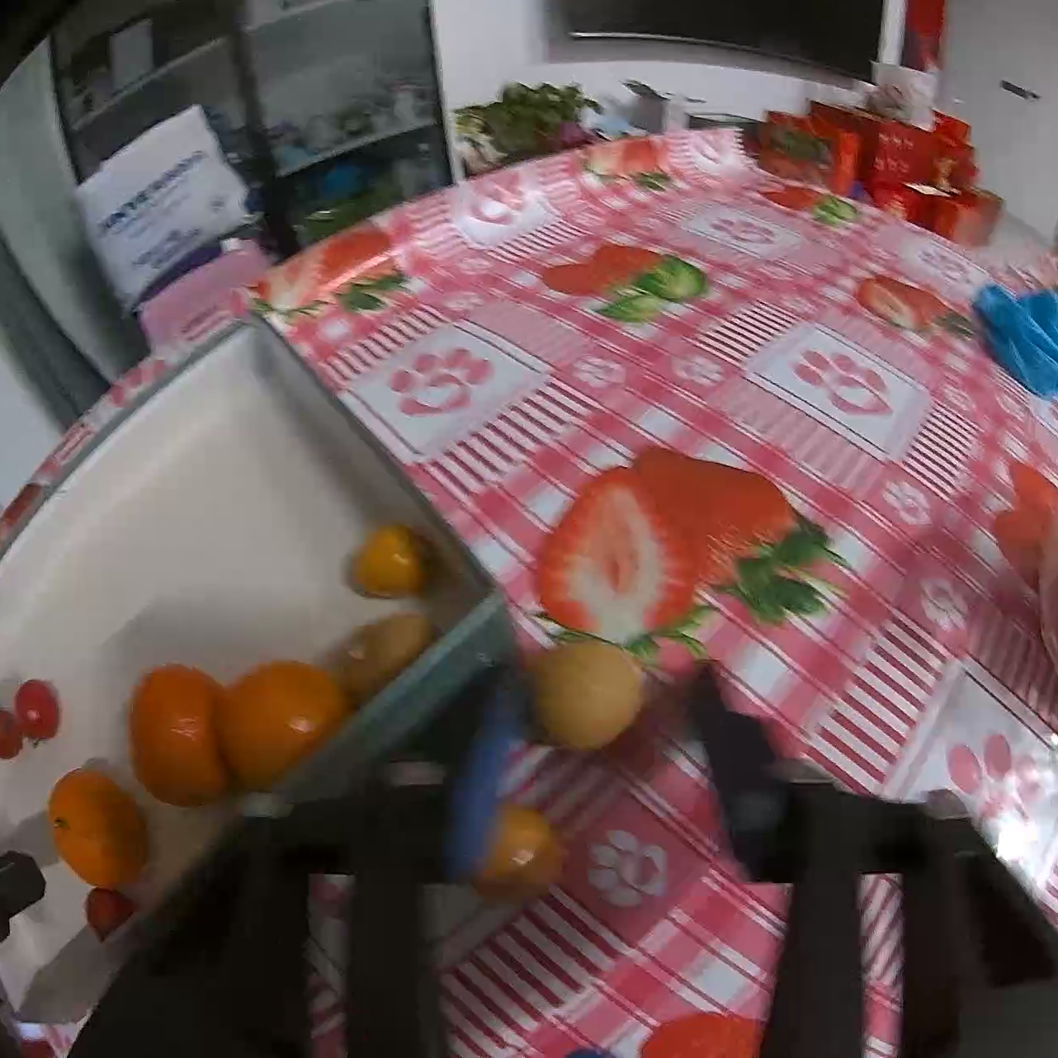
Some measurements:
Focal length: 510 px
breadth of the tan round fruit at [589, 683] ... 2.4 cm
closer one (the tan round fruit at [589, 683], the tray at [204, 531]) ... The tan round fruit
